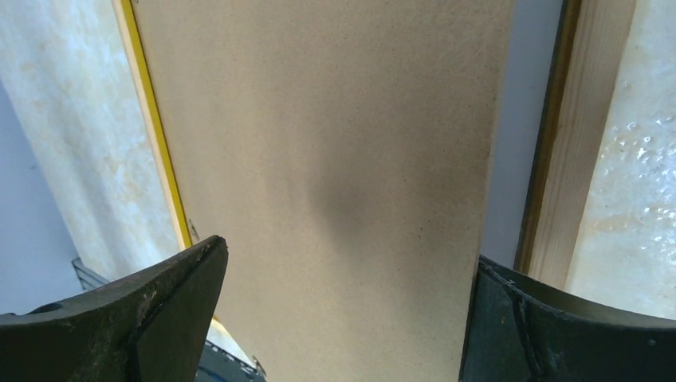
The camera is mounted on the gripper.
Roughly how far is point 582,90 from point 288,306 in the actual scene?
around 0.192 m
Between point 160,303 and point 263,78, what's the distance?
around 0.112 m
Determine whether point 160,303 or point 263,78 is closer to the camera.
point 160,303
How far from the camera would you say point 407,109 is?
around 0.108 m
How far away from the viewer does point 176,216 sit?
around 0.349 m
